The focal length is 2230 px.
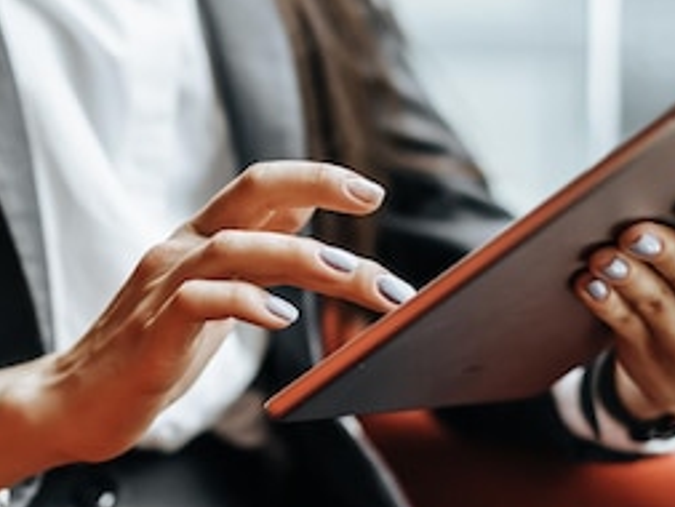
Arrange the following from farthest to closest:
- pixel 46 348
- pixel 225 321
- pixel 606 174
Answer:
pixel 46 348, pixel 225 321, pixel 606 174

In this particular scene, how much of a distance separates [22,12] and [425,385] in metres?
0.41

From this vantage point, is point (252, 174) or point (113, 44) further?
point (113, 44)

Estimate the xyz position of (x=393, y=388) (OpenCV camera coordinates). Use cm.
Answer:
(3, 6, 103)

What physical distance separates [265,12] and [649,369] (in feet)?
1.24

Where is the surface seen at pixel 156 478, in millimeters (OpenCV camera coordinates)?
(-107, 133, 1317)

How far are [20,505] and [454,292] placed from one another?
42 cm

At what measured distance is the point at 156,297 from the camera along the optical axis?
996 mm

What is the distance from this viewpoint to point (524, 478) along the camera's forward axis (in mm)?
1438

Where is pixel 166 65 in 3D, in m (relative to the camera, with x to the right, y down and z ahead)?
(-0.11, -0.12, 1.38)

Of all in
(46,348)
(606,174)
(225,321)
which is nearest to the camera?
(606,174)

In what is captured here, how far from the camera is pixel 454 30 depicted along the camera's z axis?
2.63m

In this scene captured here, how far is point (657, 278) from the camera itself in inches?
42.8

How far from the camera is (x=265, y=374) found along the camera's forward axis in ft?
4.57

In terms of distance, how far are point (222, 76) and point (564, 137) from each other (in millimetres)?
1098

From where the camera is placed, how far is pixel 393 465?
152cm

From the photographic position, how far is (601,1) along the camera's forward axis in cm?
235

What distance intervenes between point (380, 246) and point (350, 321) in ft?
0.19

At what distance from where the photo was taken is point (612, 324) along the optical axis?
1.13m

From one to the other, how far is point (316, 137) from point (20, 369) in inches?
16.4

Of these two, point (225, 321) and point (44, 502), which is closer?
point (225, 321)

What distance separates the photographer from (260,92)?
1.40 metres

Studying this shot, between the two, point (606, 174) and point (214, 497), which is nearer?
point (606, 174)
